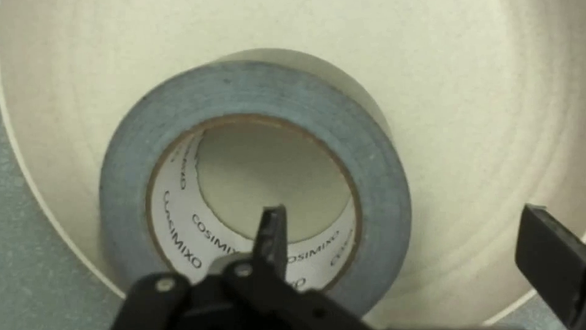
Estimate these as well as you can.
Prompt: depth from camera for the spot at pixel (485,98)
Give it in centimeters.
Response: It's roughly 19.3 cm from the lens.

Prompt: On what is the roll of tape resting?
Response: The roll of tape is resting on a round, off-white plate or shallow dish.

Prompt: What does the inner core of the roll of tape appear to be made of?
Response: Cardboard

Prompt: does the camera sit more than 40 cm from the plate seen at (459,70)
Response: Nope

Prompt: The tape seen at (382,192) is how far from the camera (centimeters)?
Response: 15.6 cm.

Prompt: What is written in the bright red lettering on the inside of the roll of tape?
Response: The lettering is dark, not red; it reads "COSIMIXO".

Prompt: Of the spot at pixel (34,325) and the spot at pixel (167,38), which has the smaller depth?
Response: The spot at pixel (167,38), by the look of it.

